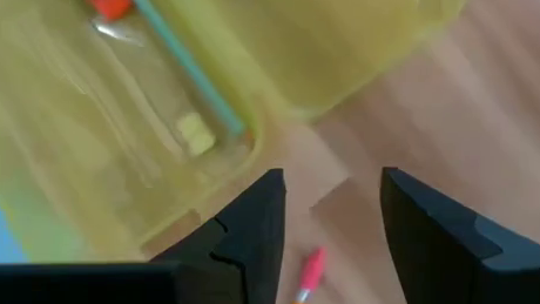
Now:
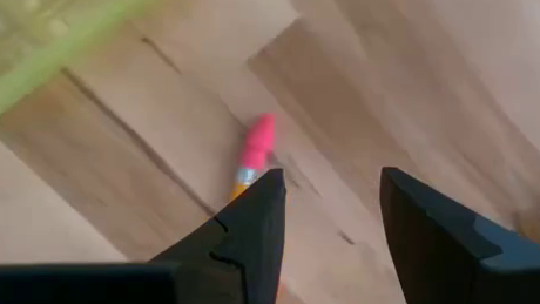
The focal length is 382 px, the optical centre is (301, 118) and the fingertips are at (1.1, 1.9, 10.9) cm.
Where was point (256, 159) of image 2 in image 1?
[311, 281]
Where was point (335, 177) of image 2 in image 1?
[370, 294]
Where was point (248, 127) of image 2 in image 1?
[307, 256]
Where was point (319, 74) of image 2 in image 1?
[363, 218]
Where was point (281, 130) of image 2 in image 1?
[330, 259]
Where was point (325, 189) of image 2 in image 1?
out of view
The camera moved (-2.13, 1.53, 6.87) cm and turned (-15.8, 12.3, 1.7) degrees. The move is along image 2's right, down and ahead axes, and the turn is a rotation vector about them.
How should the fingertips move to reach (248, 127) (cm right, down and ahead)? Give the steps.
In image 1: (307, 256)
Lens distortion: small, but the point shifts too little to triangulate reliably
Estimated depth ≈ 17.4 cm
Right of the camera = (x − centre x) × depth / focal length = (248 − 301) × 17.4 / 382 = -2.4 cm
Down from the camera = (y − centre y) × depth / focal length = (127 − 118) × 17.4 / 382 = 0.4 cm
From the fingertips = (right, down, depth) − fingertips = (-2.4, 0.4, 17.4) − (1.1, 1.9, 10.9) = (-3.5, -1.5, 6.5) cm
Between the fingers? no
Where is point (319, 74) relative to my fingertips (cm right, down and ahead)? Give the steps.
In image 1: (363, 218)
Lens distortion: small
Corrected for the turn = (363, 218) rotated by (15.8, -12.3, -1.7) degrees = (281, 109)
Shift in x = 281 − 319 = -38 px
Pixels from centre = 281 − 301 = -20 px
Depth = (focal length × move right − pixels from centre × move ahead) / shift = (382 × (-2.13) − (-20) × 6.87) / (-38) = (-813.66 − (-137.4)) / (-38) = -676.26 / (-38) = 17.8 cm
Right of the camera = (x − centre x) × depth / focal length = (319 − 301) × 17.8 / 382 = 0.8 cm
Down from the camera = (y − centre y) × depth / focal length = (74 − 118) × 17.8 / 382 = -2.1 cm
From the fingertips = (right, down, depth) − fingertips = (0.8, -2.1, 17.8) − (1.1, 1.9, 10.9) = (-0.3, -4.0, 6.9) cm
Between the fingers? no
